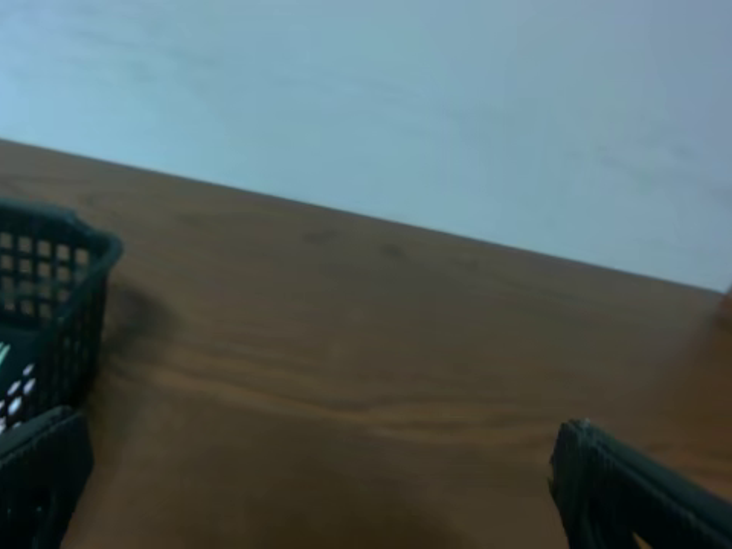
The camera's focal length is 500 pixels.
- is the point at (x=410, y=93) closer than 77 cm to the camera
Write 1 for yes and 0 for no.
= 1
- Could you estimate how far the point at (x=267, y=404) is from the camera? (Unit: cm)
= 32.3
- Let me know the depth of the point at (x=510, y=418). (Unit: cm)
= 37.7
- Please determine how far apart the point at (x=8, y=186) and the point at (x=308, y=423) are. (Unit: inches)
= 15.7
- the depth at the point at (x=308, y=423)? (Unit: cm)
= 31.9
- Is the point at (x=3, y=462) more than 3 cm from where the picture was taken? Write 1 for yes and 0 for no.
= 1
